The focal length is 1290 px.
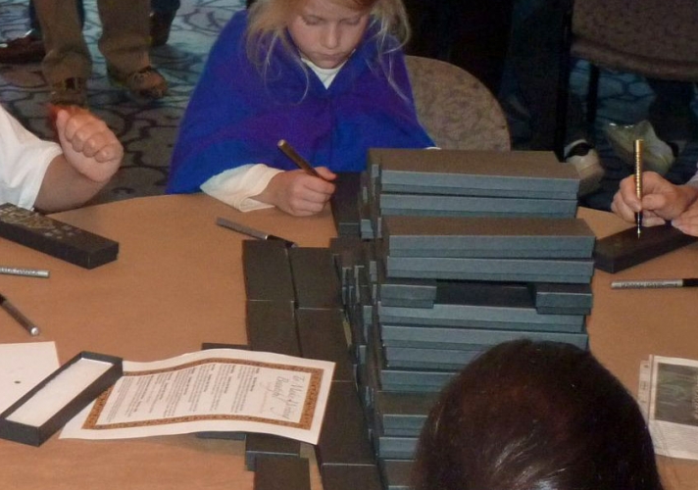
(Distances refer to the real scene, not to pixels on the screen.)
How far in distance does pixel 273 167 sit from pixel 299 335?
0.62m

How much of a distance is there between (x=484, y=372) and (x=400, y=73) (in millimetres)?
1588

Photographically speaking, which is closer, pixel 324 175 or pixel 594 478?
pixel 594 478

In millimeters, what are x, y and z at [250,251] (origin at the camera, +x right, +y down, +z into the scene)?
(-151, 10, 1968)

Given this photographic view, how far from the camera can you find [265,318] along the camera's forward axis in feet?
5.82

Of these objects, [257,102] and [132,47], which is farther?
[132,47]

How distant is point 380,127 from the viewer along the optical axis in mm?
2469

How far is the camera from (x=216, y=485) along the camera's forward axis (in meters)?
1.45

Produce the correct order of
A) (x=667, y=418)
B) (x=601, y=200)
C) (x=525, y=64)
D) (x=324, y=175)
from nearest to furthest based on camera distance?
(x=667, y=418) < (x=324, y=175) < (x=601, y=200) < (x=525, y=64)

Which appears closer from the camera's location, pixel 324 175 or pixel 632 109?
pixel 324 175

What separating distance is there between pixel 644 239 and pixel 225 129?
771 millimetres

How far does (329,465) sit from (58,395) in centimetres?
37

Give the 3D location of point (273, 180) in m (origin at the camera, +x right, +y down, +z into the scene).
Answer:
(-0.13, -0.11, 2.18)

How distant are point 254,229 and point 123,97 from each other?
256cm

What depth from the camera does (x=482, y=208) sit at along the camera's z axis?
148cm

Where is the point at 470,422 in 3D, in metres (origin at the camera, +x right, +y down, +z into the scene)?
(0.09, 0.13, 0.96)

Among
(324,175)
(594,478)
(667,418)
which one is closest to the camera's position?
(594,478)

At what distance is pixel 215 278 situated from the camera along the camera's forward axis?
192cm

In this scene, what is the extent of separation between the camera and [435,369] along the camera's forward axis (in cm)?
144

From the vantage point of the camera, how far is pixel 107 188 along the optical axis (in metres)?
3.82

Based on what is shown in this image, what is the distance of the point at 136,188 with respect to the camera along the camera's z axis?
3.81m

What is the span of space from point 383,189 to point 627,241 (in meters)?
0.67

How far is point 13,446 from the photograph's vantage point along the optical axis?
59.4 inches
